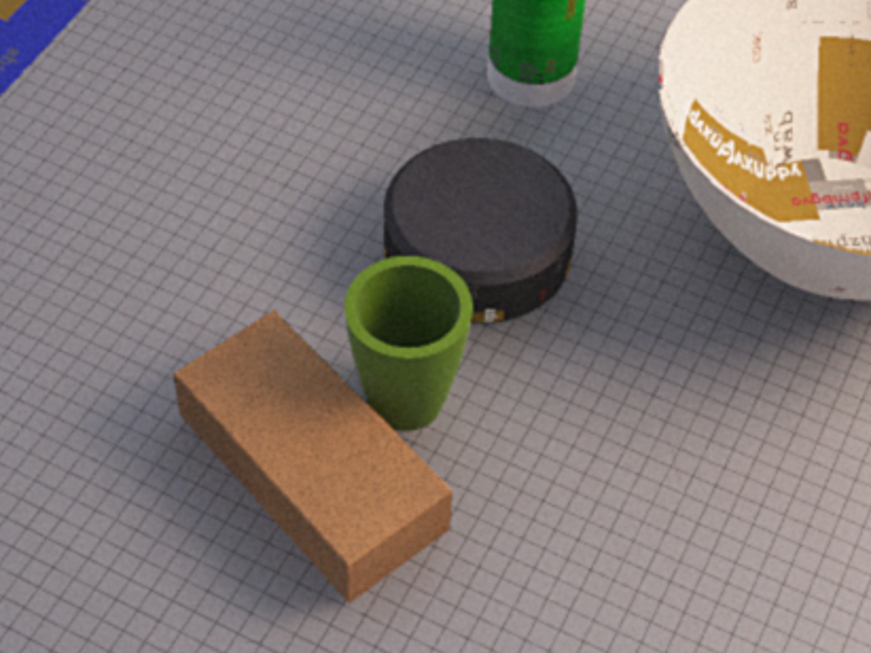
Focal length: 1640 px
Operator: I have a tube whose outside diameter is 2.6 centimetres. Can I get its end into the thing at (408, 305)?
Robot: Yes.
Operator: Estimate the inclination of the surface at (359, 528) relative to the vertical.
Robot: 90°.
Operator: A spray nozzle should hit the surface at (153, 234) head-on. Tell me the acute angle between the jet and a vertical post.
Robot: 0°.
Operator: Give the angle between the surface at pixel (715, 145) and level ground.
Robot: 53°.
